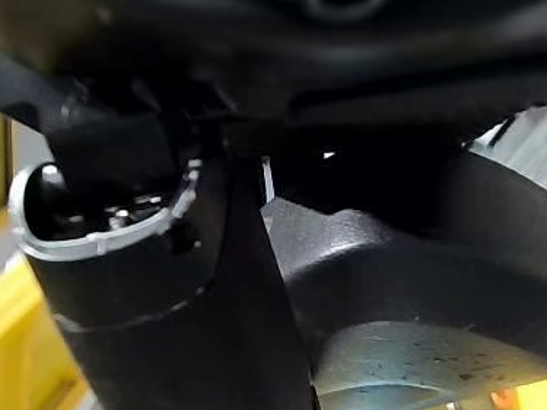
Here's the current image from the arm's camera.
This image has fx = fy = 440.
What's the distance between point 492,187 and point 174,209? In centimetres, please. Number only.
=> 7.1
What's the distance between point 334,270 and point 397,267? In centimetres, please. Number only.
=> 1.2
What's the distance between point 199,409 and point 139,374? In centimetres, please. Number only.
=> 1.0
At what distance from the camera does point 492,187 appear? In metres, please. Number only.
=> 0.093
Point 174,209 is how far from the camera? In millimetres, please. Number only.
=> 54
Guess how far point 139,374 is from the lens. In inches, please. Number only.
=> 2.4
